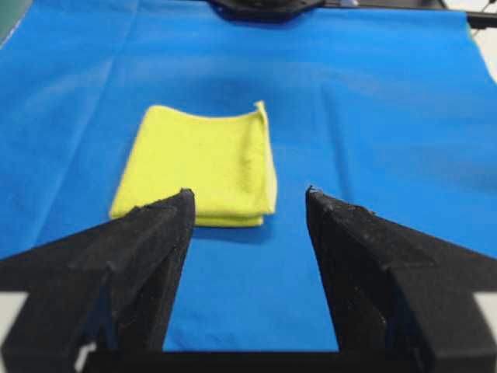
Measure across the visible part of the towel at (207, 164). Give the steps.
Physical span ≈ 14.6 cm
Edges: (126, 164), (272, 164)
Apparent span = 272 - 126 = 146 px
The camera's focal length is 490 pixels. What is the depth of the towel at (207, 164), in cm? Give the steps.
Depth = focal length * physical span / apparent span = 490 * 14.6 / 146 = 49.0 cm
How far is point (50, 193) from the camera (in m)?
0.48
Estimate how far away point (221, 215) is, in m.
0.45
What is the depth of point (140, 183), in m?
0.48
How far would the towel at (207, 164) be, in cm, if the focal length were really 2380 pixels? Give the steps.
Depth = focal length * physical span / apparent span = 2380 * 14.6 / 146 = 238.0 cm
